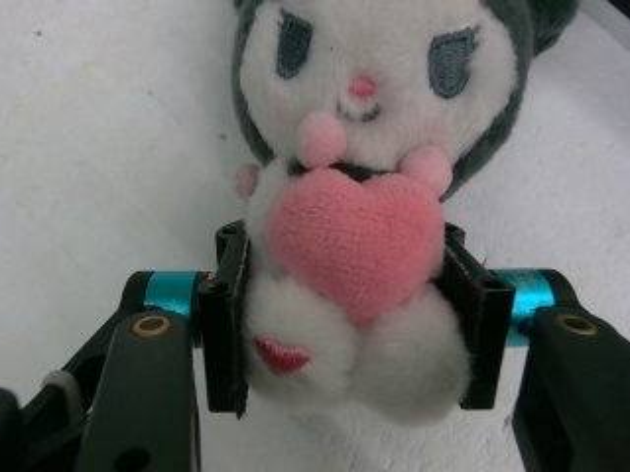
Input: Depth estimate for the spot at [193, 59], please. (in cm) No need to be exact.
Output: 13 cm, roughly.
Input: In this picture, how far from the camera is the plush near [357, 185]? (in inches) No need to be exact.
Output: That's 3 in.
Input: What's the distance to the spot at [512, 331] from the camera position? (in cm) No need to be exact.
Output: Its depth is about 8 cm.
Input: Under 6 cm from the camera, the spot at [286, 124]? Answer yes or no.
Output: No.
